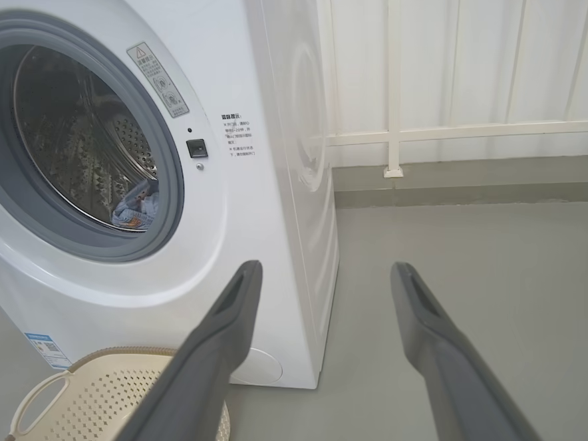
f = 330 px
Q: What's the depth of the point at 565,393 in this frame (centimetres)? Use a full sentence.
A: The distance from the camera to the point at 565,393 comes out to 49.8 cm.
Q: Now find how far the point at 60,24 is from the point at 110,42. I need it in centimetres. Use a full sentence.
A: The actual distance between the point at 110,42 and the point at 60,24 is close to 5.9 cm.
Q: Tell me if the point at 215,56 is nearer to the camera than 60 cm. Reply YES or NO.
A: YES
